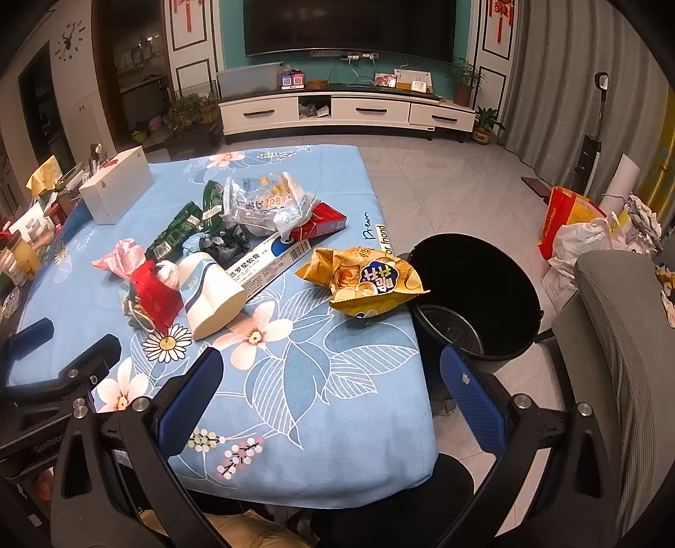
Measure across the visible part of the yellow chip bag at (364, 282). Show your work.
True size ~ 12.2 cm
Opposite edges: (314, 282), (421, 282)
Apparent size = 421 - 314 = 107 px
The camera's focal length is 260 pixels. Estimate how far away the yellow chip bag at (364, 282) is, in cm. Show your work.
Distance from the camera = focal length * true size / apparent size = 260 * 12.2 / 107 = 29.6 cm
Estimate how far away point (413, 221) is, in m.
1.112
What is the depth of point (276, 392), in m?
0.242
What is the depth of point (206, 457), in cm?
18.8
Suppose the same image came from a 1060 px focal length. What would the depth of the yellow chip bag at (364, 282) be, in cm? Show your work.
Distance from the camera = focal length * true size / apparent size = 1060 * 12.2 / 107 = 120.9 cm
